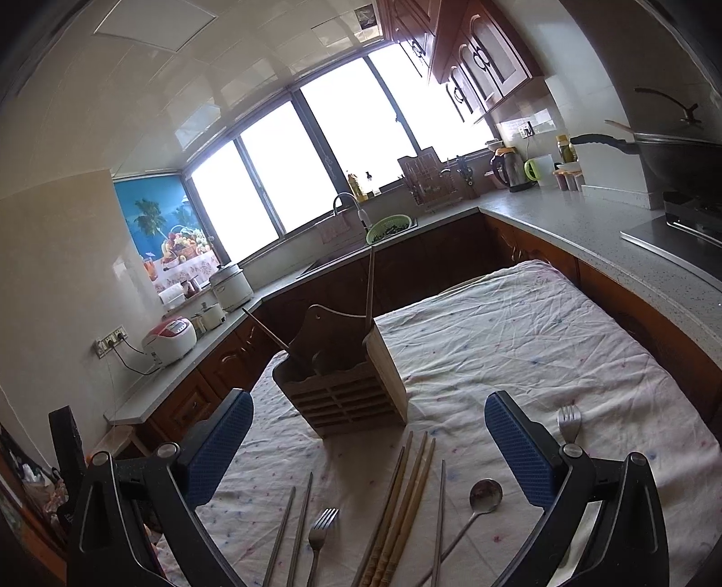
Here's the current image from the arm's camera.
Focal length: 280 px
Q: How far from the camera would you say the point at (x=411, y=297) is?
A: 61.2 inches
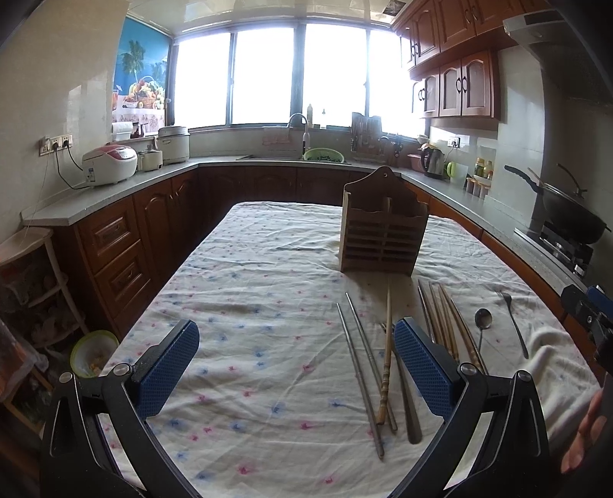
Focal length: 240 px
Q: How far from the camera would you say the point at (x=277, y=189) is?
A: 61.1 inches
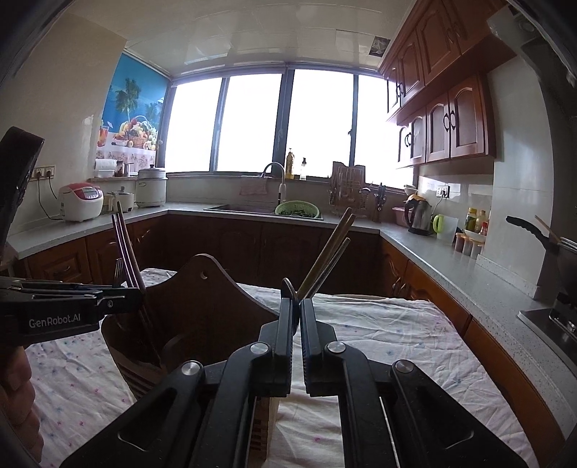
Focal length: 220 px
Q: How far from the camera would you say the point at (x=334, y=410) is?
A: 8.2 inches
